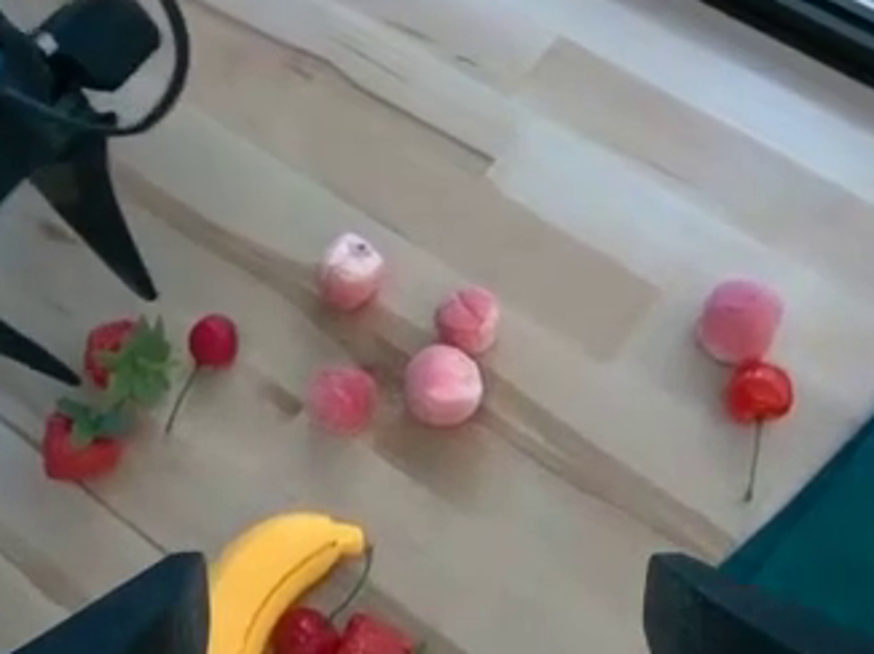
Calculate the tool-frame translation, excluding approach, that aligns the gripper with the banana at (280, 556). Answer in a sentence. To center the banana at (280, 556) on the tool axis, the gripper moves 46 millimetres to the left and 102 millimetres down.
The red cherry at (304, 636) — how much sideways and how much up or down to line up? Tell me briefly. Roughly 37 millimetres to the left and 130 millimetres down.
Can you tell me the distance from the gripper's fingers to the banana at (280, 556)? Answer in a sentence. I estimate 231 millimetres.
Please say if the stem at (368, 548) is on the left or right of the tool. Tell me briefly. Confirmed: left.
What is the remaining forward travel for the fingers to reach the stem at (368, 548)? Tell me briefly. 227 millimetres from the fingertips.
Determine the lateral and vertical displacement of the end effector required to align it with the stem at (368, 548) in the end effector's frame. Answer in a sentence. To center the stem at (368, 548) on the tool axis, the gripper moves 12 millimetres to the left and 112 millimetres down.
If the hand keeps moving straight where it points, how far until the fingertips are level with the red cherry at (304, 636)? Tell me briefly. Approximately 190 millimetres.
